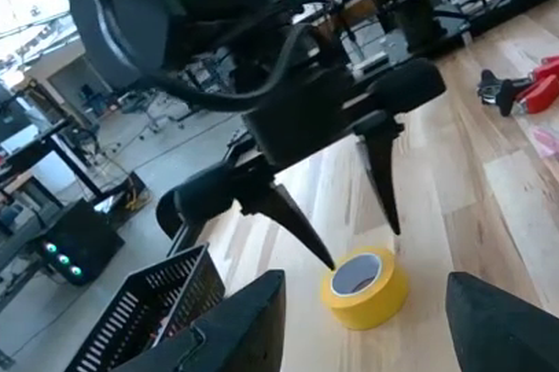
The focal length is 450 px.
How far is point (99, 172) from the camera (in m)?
4.371
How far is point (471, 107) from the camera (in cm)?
48.6
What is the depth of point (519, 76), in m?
0.491
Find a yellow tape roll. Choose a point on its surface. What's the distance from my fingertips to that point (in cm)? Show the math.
Where the fingertips would meet: at (376, 300), depth ≈ 11.0 cm
Yellow tape roll: at (366, 286), depth ≈ 31.8 cm
Ahead = object depth - fingertip depth = 31.8 - 11.0 = 20.8 cm
Right of the fingertips ≈ 1.2 cm
Down from the fingertips ≈ 2.6 cm
Distance = √(ahead² + right² + down²) = √(20.8² + 1.2² + 2.6²) = 21.0 cm
